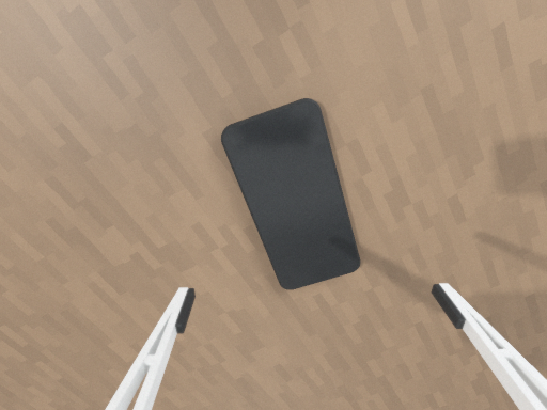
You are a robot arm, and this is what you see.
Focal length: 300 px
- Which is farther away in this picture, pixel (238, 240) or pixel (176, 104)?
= pixel (238, 240)
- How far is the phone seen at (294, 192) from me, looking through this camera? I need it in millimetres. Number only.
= 220
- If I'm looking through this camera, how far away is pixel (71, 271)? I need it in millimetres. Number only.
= 251
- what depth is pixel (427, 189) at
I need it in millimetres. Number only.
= 231
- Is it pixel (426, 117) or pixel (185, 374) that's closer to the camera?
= pixel (426, 117)
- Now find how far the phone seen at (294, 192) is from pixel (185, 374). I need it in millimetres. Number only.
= 226
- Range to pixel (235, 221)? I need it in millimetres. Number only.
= 237
